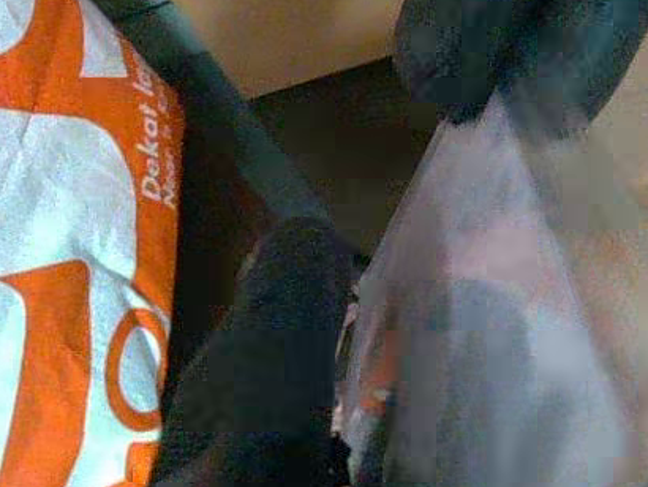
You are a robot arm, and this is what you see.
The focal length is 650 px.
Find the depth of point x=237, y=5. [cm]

35.6 cm

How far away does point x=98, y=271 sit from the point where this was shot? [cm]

27.7 cm

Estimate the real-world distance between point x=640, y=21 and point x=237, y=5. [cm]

30.8 cm

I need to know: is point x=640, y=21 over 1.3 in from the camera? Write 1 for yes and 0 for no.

1

